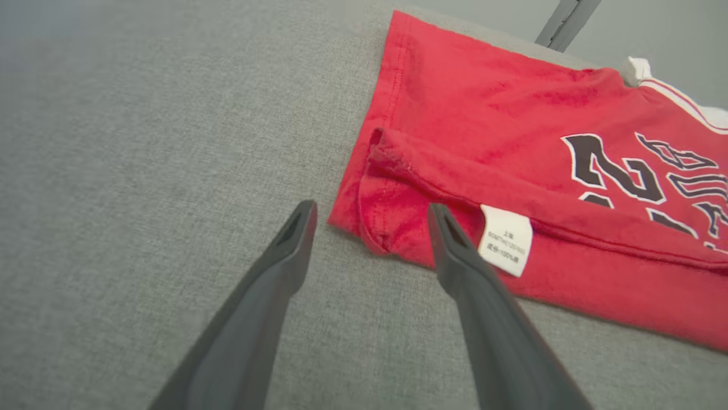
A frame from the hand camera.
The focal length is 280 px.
Operator: what is distance of the label at pixel (x=505, y=240) to the camera
No need to be exact. Answer in a sentence.
Robot: The distance from the camera to the label at pixel (x=505, y=240) comes out to 129 mm.
Operator: Say the depth of the red jersey at pixel (x=512, y=114). No need to be exact. Answer in a sentence.
Robot: The depth of the red jersey at pixel (x=512, y=114) is 207 mm.
Operator: distance camera point (x=285, y=140)
No need to be exact. Answer in a sentence.
Robot: Relative to the camera, point (x=285, y=140) sits at a depth of 162 mm.
Operator: Point (x=576, y=336) and point (x=149, y=40): which one is nearer to the camera? Answer in a sentence.
Robot: Of point (x=576, y=336) and point (x=149, y=40), the one in front from the camera's view is point (x=576, y=336).
Operator: How far is the label at pixel (x=505, y=240) away from the red jersey at pixel (x=512, y=114)? No need to be exact. Answer in a sentence.
Robot: From the label at pixel (x=505, y=240) to the red jersey at pixel (x=512, y=114) it is 122 mm.
Operator: Estimate the camera's range to point (x=292, y=275). No need to be exact. Answer in a sentence.
Robot: From the viewpoint of this photo, point (x=292, y=275) is 84 mm away.
Operator: Need depth of point (x=631, y=16) from the camera. No need to be exact. Answer in a sentence.
Robot: Seen from the camera, point (x=631, y=16) lies at a depth of 558 mm.
Operator: What distance separates point (x=255, y=221) from the camera? No need to be exact. Answer in a sentence.
Robot: The picture puts point (x=255, y=221) at a depth of 134 mm.
